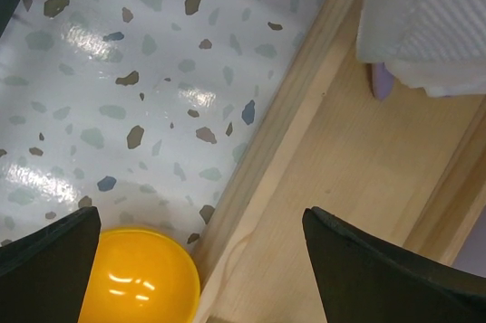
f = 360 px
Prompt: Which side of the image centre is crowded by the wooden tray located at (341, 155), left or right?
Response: right

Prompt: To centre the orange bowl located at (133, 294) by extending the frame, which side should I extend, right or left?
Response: left

